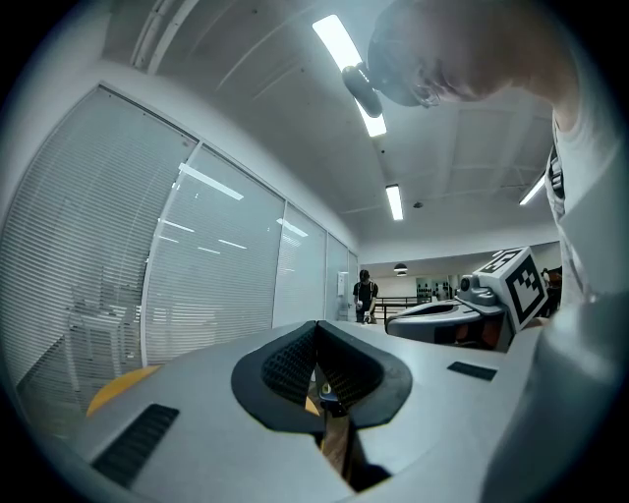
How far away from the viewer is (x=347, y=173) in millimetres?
2732

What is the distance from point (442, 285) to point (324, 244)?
22.074 ft

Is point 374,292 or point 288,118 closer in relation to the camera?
point 288,118

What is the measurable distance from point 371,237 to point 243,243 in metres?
3.65

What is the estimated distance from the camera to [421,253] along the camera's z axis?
3.36m

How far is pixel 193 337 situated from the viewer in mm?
792

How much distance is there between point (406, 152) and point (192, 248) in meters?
3.33

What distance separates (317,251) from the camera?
228.5cm

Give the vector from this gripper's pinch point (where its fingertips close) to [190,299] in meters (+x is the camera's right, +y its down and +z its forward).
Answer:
(-0.872, 0.288, 0.728)

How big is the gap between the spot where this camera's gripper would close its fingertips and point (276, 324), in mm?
1557

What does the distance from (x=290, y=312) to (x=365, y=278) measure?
157.7 centimetres

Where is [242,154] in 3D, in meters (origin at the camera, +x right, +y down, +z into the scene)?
(-0.711, -0.963, 1.250)

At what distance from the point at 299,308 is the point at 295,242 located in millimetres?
840

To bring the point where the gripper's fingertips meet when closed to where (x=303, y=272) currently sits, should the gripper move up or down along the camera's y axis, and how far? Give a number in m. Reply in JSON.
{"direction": "down", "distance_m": 0.234}

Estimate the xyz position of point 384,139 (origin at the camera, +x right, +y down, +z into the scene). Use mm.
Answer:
(1185, -1859, 1980)

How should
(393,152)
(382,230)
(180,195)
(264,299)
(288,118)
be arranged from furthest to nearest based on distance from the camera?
(382,230), (393,152), (288,118), (264,299), (180,195)

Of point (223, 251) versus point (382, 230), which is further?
point (382, 230)

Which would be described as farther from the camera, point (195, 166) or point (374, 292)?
point (374, 292)

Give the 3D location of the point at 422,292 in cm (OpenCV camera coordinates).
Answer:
(487.1, 187.0, 565.5)

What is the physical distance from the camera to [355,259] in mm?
3778

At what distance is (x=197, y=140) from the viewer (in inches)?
34.12

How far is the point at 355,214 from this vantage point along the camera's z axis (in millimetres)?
4015

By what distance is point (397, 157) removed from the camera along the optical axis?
2272 millimetres

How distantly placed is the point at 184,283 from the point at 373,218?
435.3 cm

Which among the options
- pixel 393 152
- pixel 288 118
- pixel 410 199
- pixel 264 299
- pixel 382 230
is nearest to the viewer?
pixel 264 299

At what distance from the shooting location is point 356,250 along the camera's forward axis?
3.92m

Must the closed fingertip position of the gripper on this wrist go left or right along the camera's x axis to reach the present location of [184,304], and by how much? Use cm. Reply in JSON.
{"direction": "left", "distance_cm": 89.7}
